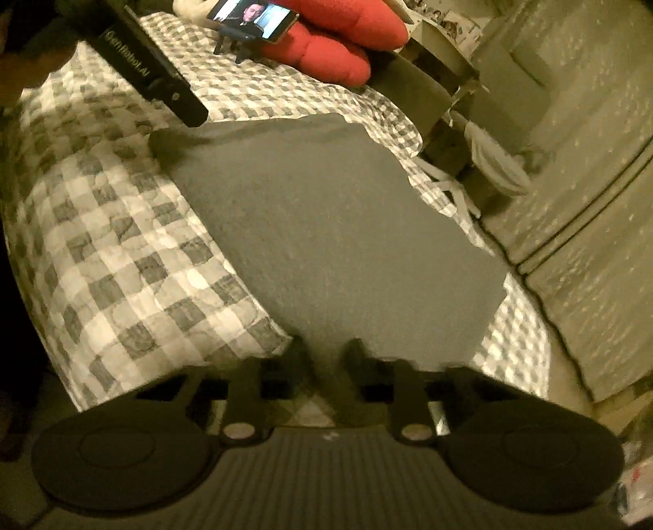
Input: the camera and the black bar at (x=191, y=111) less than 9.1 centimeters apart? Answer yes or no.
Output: No
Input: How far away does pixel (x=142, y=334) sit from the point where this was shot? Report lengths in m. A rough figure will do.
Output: 0.13
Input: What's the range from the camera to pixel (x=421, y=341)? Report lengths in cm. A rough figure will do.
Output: 20
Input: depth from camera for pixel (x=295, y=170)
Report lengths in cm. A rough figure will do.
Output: 25
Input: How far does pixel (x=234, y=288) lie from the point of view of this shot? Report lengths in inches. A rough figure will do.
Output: 7
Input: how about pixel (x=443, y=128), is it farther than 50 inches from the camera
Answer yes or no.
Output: Yes
